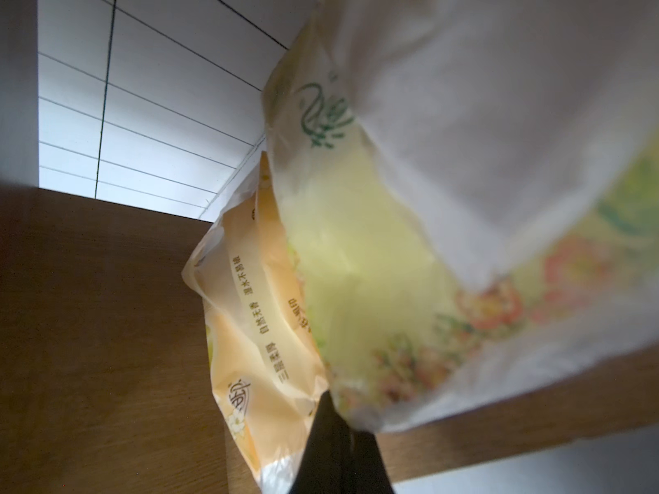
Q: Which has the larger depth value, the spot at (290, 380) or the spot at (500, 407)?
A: The spot at (290, 380) sits farther back.
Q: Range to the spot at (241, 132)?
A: Maybe 15.4 inches.
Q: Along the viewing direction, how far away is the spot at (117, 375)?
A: I'd estimate 8.4 inches.
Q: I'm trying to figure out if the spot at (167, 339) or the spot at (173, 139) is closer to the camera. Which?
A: The spot at (167, 339), by the look of it.
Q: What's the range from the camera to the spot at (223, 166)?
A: The spot at (223, 166) sits about 18.0 inches away.
